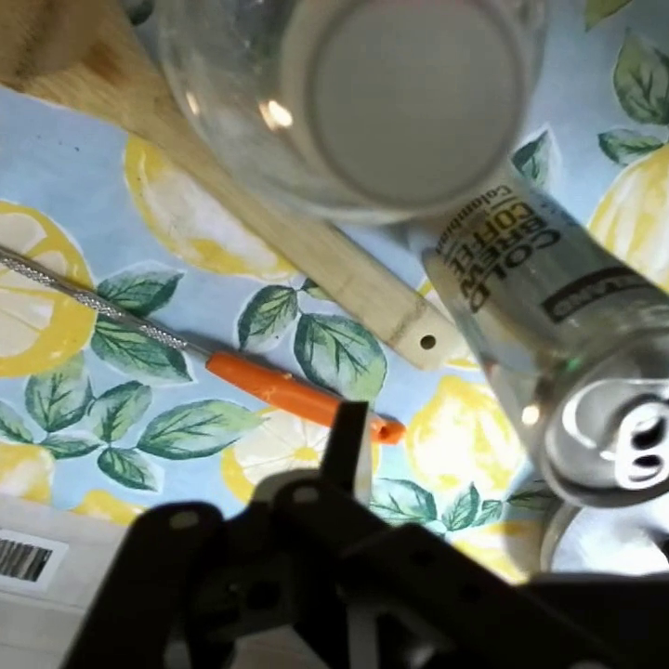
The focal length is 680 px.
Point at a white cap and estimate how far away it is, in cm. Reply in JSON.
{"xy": [407, 77], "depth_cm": 7.1}
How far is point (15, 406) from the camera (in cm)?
29.5
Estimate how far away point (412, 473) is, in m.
0.370
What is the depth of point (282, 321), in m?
0.303
